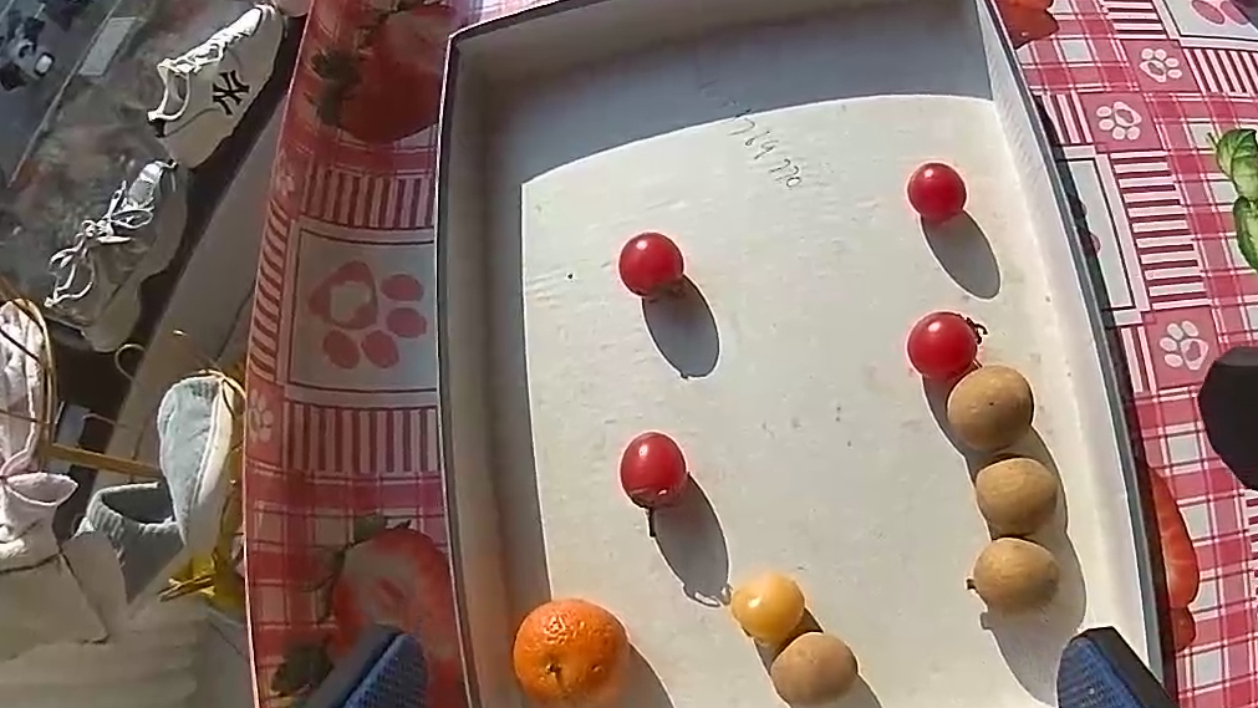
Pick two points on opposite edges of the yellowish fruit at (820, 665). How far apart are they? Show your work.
Actual span ≈ 2.5 cm
Edge pixels: (775, 688), (851, 650)
Span in pixels = √((851 − 775)² + (688 − 650)²) = 85 px
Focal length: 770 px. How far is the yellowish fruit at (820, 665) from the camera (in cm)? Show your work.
Distance = focal length × actual span / span in pixels = 770 × 2.5 / 85 = 22.6 cm
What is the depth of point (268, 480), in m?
0.227
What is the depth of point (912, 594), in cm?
24.0
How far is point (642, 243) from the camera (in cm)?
25.7
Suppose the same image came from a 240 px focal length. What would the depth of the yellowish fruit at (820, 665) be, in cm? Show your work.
Distance = focal length × actual span / span in pixels = 240 × 2.5 / 85 = 7.1 cm
